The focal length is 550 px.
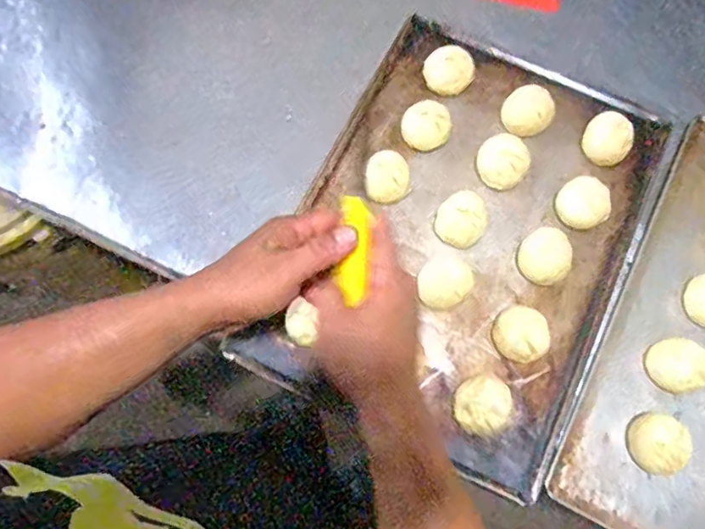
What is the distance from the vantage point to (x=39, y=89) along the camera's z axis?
0.653 metres

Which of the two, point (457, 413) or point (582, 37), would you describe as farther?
point (582, 37)

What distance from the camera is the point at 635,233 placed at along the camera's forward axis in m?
0.578

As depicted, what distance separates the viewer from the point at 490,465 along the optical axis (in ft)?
1.702

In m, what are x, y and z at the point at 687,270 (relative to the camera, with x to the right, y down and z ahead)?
(0.354, 0.007, 0.563)

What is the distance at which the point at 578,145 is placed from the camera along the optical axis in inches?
23.95

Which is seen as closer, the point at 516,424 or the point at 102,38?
the point at 516,424

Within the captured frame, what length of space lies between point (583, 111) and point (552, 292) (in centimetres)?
21.7

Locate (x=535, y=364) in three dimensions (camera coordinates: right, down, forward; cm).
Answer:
(18.5, 10.0, 54.6)

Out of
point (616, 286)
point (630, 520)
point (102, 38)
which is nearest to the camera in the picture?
point (630, 520)

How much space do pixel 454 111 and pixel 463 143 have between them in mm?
39

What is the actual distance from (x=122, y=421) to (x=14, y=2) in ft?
1.781

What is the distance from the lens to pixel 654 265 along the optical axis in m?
0.567

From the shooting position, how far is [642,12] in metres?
0.669

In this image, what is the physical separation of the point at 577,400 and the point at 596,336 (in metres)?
0.070

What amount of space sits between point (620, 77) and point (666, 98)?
61 mm

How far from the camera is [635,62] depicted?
2.223 ft

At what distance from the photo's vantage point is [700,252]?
1.868 ft

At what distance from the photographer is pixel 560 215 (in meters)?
0.581

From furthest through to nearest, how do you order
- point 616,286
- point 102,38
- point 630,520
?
1. point 102,38
2. point 616,286
3. point 630,520

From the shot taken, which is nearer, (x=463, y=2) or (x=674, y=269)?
(x=674, y=269)

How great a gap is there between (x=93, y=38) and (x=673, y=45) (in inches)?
27.48

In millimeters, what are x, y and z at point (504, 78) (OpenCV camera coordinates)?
(182, -222, 649)
